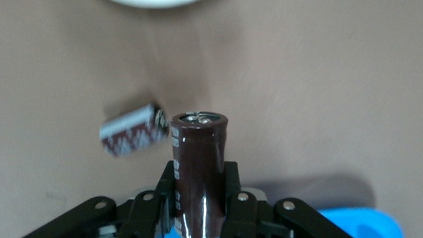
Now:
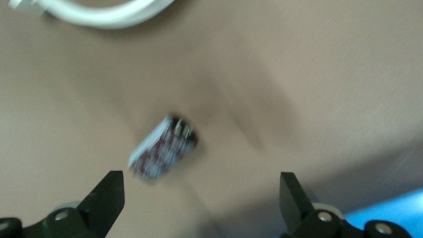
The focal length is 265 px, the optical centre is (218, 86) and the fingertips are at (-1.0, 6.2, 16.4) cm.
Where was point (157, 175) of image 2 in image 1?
[125, 153]
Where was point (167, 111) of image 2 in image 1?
[148, 97]
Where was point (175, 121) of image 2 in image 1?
[156, 111]
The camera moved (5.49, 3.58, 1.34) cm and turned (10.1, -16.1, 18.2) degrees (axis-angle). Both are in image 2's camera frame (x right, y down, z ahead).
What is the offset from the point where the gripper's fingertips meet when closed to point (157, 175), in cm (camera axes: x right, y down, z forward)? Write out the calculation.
Match in image 1: (125, 153)
Lens distortion: small
Corrected for the turn = (125, 153) rotated by (-10.1, 16.1, -18.2) degrees = (232, 216)
Parallax in x = 232 − 157 = 75 px
Pixels from centre = 232 − 218 = 14 px
Depth = (focal length × move right − pixels from centre × move ahead) / parallax = (265 × 5.49 − 14 × 1.34) / 75 = (1454.85 − 18.76) / 75 = 1436.09 / 75 = 19.1 cm
Right of the camera = (x − centre x) × depth / focal length = (157 − 218) × 19.1 / 265 = -4.4 cm
Down from the camera = (y − centre y) × depth / focal length = (175 − 86) × 19.1 / 265 = 6.4 cm
From the fingertips = (right, down, depth) − fingertips = (-4.4, 6.4, 19.1) − (-1.0, 6.2, 16.4) = (-3.4, 0.2, 2.7) cm
If I closed now, would that point be between the fingertips? no
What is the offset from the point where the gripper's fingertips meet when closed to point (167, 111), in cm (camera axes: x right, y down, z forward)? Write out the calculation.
Match in image 1: (148, 97)
Lens distortion: small
Corrected for the turn = (148, 97) rotated by (-10.1, 16.1, -18.2) degrees = (236, 153)
Parallax in x = 236 − 167 = 69 px
Pixels from centre = 236 − 218 = 18 px
Depth = (focal length × move right − pixels from centre × move ahead) / parallax = (265 × 5.49 − 18 × 1.34) / 69 = (1454.85 − 24.12) / 69 = 1430.73 / 69 = 20.7 cm
Right of the camera = (x − centre x) × depth / focal length = (167 − 218) × 20.7 / 265 = -4.0 cm
Down from the camera = (y − centre y) × depth / focal length = (111 − 86) × 20.7 / 265 = 2.0 cm
From the fingertips = (right, down, depth) − fingertips = (-4.0, 2.0, 20.7) − (-1.0, 6.2, 16.4) = (-3.0, -4.2, 4.3) cm
If I closed now, would that point be between the fingertips? no
